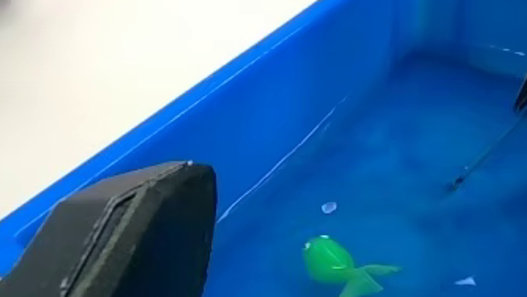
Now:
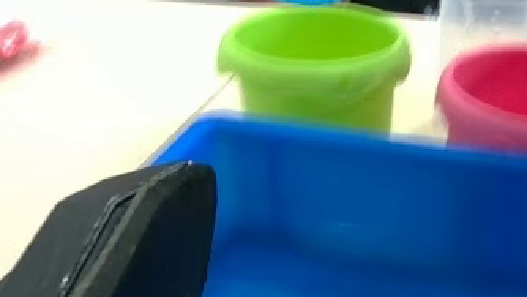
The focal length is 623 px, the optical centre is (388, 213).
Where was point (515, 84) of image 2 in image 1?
out of view
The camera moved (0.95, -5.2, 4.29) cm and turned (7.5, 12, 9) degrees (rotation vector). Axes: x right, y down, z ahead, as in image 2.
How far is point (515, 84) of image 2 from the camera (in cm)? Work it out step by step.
Same point in image 1: out of view, so can't triangulate
Depth ≈ 37.9 cm
